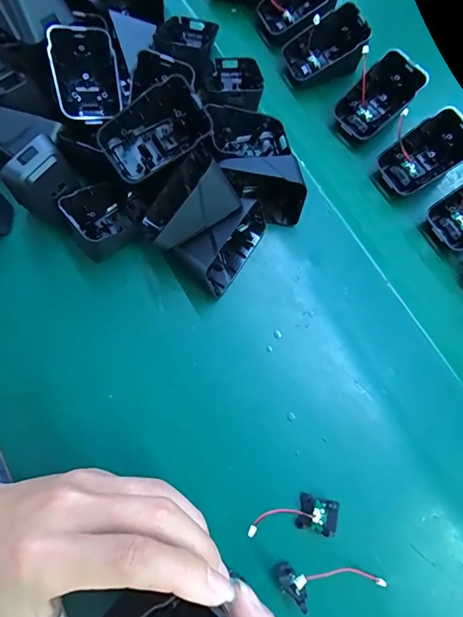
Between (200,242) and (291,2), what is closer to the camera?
(200,242)

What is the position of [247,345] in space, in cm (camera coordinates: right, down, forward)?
(1.2, 2.7, 28.5)

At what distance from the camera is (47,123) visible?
282 millimetres

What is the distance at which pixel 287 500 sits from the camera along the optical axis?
25.6 centimetres

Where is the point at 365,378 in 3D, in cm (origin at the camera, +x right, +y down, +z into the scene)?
(9.5, 5.0, 27.9)

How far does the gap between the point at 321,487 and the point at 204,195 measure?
0.667 feet

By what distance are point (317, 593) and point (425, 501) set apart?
91 mm

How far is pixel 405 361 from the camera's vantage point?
0.930ft

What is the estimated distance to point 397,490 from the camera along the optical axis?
26.2 centimetres

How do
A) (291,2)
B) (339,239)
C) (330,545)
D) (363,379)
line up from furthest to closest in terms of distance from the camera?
1. (291,2)
2. (339,239)
3. (363,379)
4. (330,545)

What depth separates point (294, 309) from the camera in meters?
0.29

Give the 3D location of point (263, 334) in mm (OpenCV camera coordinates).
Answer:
(23, 19, 287)

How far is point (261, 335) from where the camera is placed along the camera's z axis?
0.29 meters

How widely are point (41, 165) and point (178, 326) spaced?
13.9 cm

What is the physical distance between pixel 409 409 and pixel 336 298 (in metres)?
0.09

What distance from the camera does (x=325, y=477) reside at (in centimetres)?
26.1

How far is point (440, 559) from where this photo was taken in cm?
25.1

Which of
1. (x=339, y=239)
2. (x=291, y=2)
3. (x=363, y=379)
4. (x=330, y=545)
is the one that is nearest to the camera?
(x=330, y=545)

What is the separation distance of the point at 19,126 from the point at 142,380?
0.20 metres

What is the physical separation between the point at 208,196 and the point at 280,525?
215 mm

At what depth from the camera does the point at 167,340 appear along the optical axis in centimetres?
28.9

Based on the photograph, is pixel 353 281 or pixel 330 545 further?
pixel 353 281
